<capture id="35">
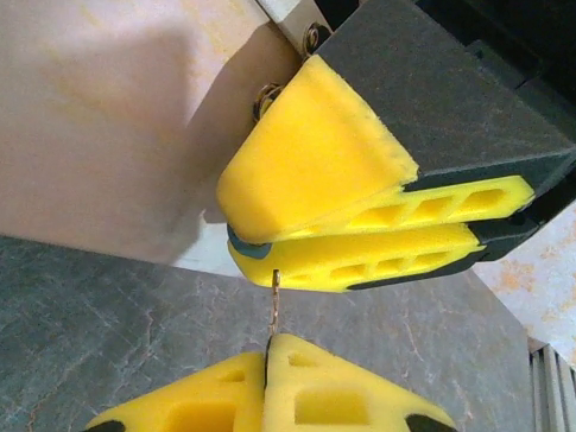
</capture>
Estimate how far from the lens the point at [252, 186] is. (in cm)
9.4

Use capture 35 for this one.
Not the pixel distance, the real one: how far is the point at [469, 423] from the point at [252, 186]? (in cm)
39.0

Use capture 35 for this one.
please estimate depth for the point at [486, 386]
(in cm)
47.5

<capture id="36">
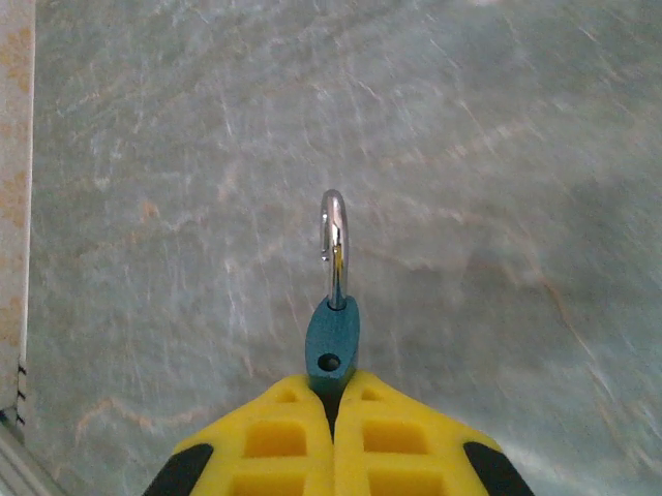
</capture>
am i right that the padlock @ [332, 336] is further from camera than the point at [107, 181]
no

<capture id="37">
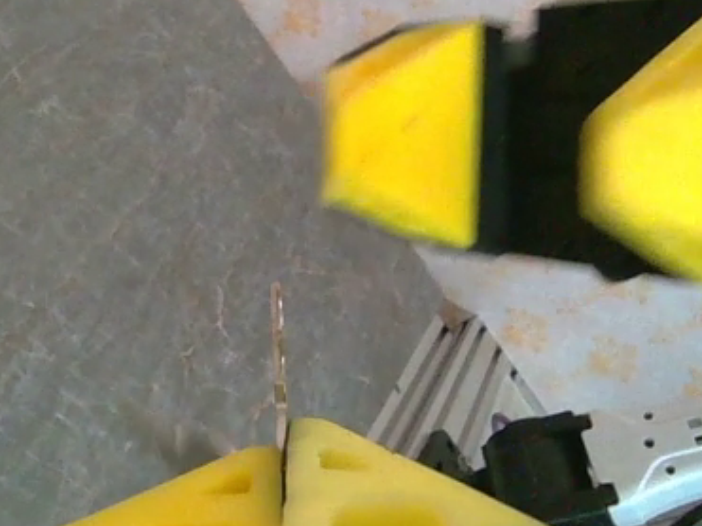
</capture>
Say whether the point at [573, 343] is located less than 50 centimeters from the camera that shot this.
no

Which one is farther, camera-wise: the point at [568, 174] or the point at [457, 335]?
point at [457, 335]

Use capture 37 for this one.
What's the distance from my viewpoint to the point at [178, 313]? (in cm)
49.0

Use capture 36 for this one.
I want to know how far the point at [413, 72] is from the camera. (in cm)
16.2

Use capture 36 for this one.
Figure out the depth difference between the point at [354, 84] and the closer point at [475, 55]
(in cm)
2.7

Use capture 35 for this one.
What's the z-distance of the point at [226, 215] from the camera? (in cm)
9.8

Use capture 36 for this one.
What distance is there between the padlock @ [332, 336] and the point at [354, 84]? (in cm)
12.6

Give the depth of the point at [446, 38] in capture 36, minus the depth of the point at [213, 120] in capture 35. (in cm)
4.0

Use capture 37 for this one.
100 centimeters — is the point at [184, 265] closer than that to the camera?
yes

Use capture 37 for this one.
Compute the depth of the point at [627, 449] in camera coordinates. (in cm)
48.8

